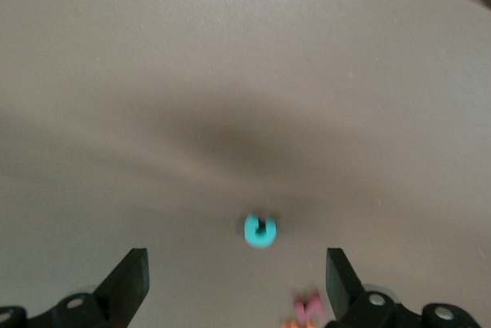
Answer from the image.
Operator: How far must the end effector move forward until its tips are level with the pink letter seen at (x=307, y=308)?
(A) 22 centimeters (B) 10 centimeters (C) 46 centimeters
Robot: B
Operator: Right or left: which way to slide the gripper toward the pink letter seen at (x=307, y=308)?
(A) left (B) right
Robot: B
Operator: In the image, to point at the pink letter seen at (x=307, y=308), up or down for the end effector?
(A) down (B) up
Robot: A
